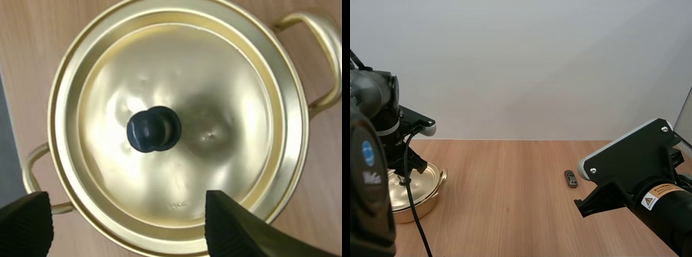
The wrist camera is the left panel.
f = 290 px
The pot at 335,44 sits 5in from the camera.
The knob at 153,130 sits 6in from the camera.
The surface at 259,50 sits 6in from the camera.
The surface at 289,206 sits 9in from the camera.
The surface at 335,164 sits 9in from the camera.
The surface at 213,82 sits 7in from the camera.
